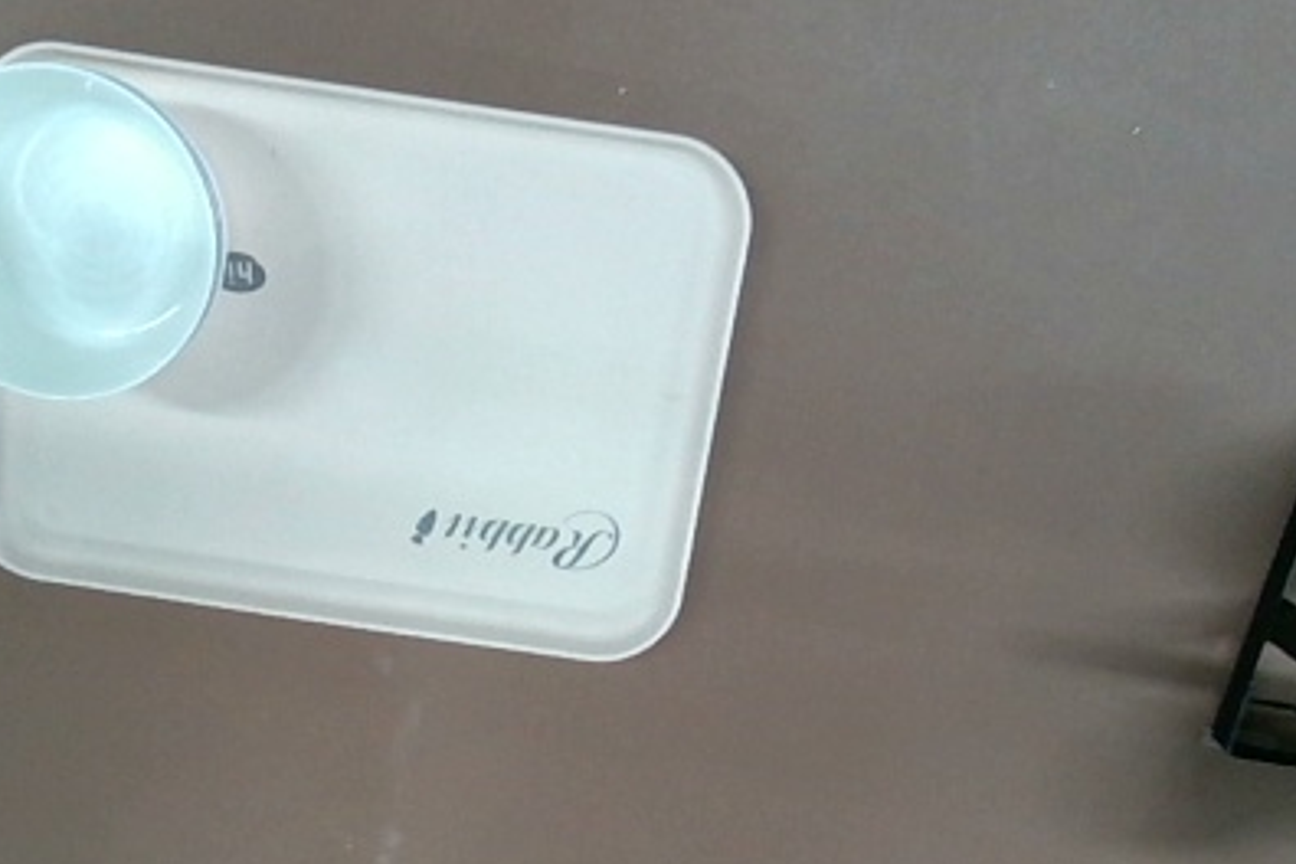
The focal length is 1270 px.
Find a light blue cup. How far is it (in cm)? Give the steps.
Position in the image: (54, 211)
Edges: (57, 63), (57, 397)
Size in the image = 397 - 63 = 334 px
True size: about 12.0 cm
Depth = focal length * true size / size in the image = 1270 * 12.0 / 334 = 45.6 cm
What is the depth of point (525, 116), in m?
0.49
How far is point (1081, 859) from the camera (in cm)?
57.6
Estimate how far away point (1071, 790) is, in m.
0.57
